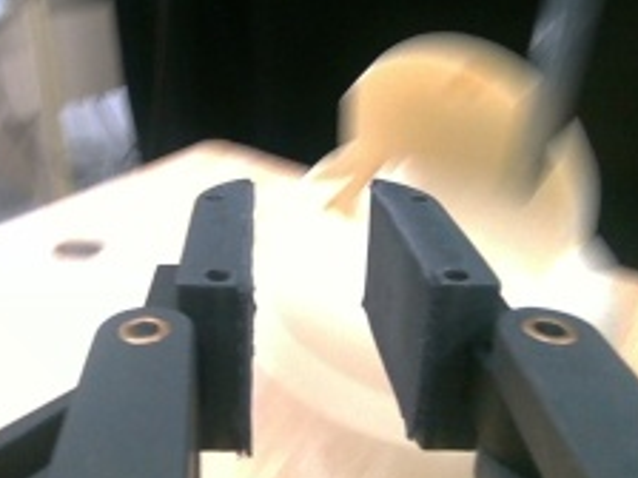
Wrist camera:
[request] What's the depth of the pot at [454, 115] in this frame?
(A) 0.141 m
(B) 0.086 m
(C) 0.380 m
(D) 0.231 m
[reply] (D) 0.231 m
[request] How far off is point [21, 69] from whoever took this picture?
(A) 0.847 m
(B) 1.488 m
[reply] (B) 1.488 m
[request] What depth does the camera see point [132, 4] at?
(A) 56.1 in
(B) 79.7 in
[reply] (A) 56.1 in
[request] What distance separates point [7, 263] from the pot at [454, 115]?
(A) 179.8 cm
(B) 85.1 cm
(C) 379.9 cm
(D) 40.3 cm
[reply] (D) 40.3 cm
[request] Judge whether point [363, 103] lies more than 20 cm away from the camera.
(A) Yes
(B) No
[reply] (A) Yes
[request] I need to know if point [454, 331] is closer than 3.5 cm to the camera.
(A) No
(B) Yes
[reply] (A) No
